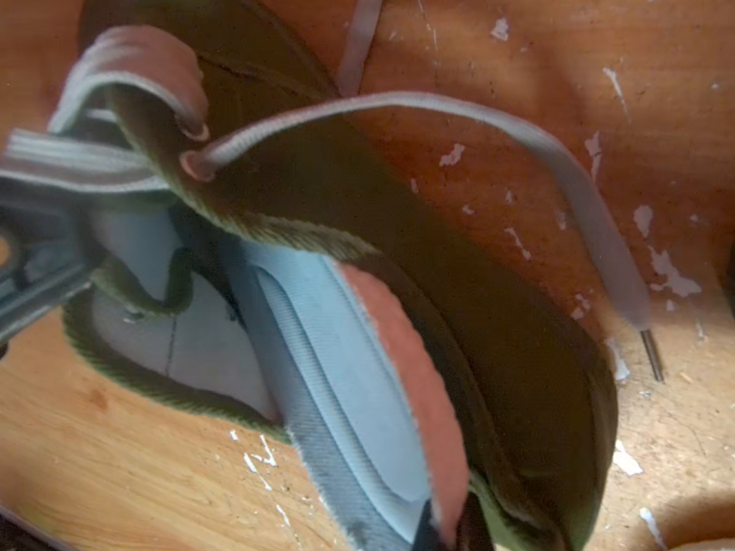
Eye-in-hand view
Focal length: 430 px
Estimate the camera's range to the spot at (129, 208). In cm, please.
13 cm.

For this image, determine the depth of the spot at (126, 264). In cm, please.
13 cm.

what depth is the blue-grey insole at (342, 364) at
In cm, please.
13 cm.

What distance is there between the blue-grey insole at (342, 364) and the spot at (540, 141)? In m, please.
0.10 m.

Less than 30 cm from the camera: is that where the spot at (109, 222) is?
Yep.

